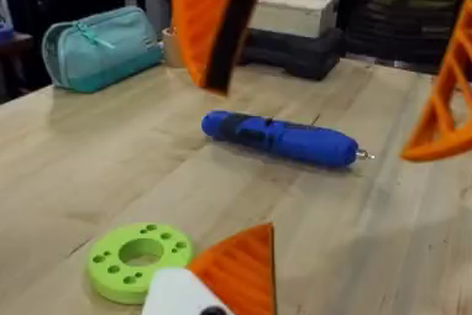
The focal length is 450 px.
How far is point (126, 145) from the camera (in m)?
0.590
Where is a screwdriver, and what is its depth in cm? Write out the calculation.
Position in the image: (282, 135)
Opposite edges: (202, 124), (369, 156)
Apparent size = √((369 − 202)² + (156 − 124)²) = 170 px
Physical size ≈ 23.0 cm
Distance from the camera = focal length × physical size ÷ apparent size = 450 × 23.0 ÷ 170 = 60.9 cm
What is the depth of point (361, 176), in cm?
56.8
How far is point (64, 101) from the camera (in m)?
0.694
